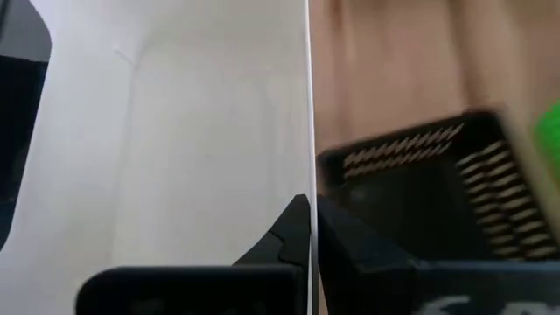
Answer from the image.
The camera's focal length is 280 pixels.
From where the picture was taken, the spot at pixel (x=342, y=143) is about 23cm away.
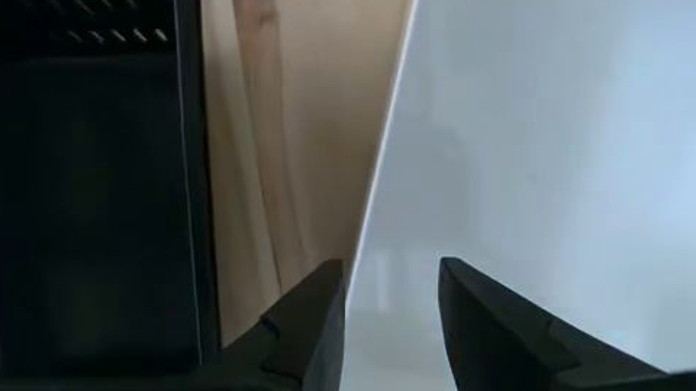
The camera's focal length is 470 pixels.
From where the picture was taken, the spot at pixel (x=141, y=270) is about 18cm away.
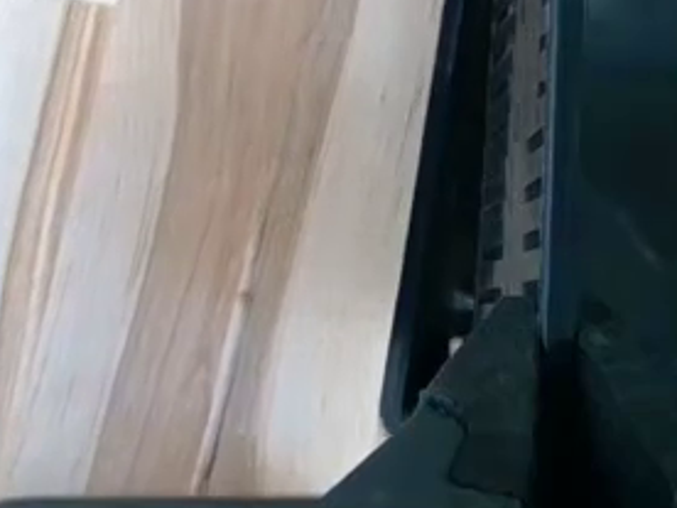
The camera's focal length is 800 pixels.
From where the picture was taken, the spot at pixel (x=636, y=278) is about 19cm away.
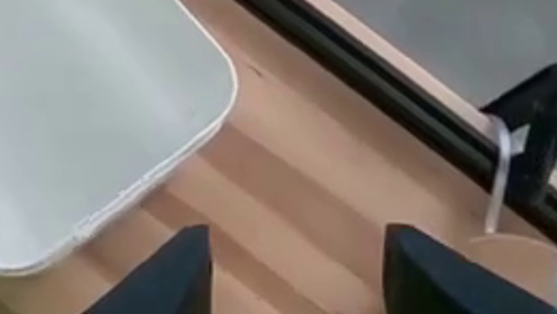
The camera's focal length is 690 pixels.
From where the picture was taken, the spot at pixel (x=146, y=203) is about 39cm away.
